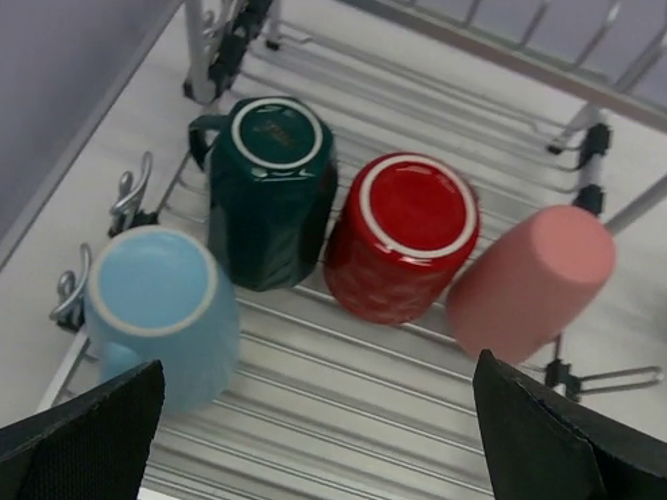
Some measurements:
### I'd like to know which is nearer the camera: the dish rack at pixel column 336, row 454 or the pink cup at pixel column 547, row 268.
The pink cup

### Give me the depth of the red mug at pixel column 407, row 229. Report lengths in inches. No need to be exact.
12 in

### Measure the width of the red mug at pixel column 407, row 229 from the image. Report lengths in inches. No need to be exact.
3 in

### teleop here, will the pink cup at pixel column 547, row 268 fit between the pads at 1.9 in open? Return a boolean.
False

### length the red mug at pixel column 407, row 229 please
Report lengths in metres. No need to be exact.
0.11 m

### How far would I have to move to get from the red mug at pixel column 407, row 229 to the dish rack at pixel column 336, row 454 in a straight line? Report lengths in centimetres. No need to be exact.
17 cm

